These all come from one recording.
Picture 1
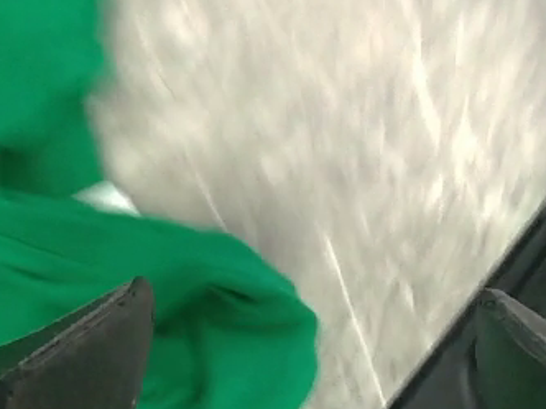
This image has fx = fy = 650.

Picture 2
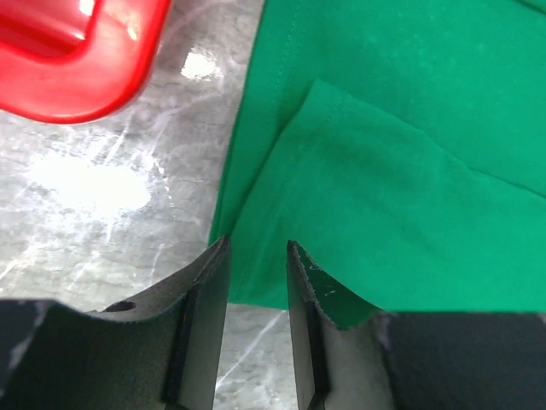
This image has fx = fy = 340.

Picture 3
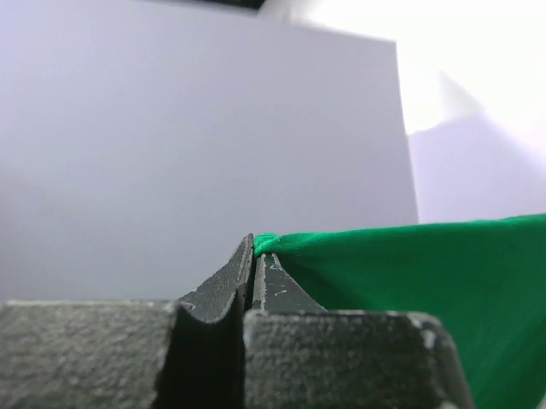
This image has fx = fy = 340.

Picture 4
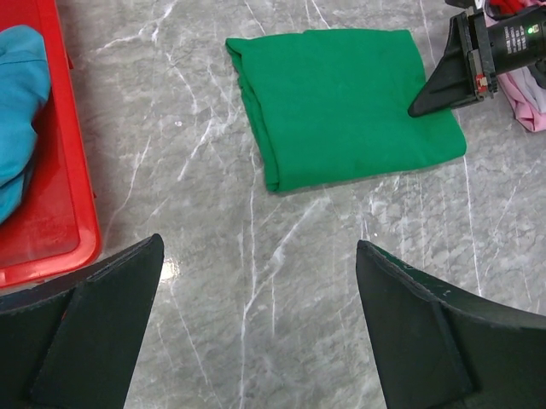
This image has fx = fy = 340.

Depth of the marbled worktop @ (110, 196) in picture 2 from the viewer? It's roughly 15.6 cm from the lens.
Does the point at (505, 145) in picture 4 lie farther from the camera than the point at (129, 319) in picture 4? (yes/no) Yes
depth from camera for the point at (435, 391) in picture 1 33.2 cm, roughly.
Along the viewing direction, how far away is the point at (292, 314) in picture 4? About 33.8 cm.
